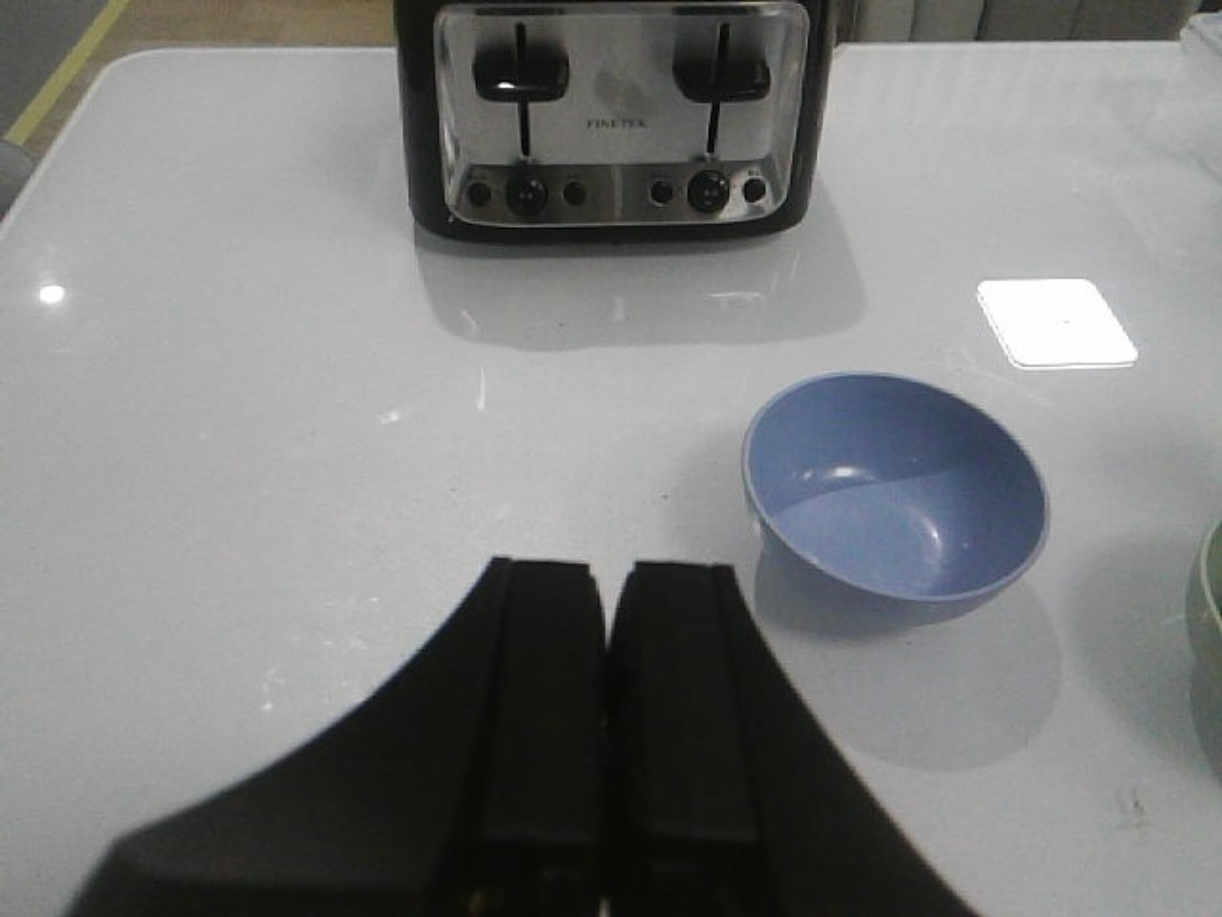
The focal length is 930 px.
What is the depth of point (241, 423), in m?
0.512
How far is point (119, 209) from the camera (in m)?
0.650
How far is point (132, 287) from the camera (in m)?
0.591
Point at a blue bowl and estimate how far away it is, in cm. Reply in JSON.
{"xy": [884, 482], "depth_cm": 48.0}
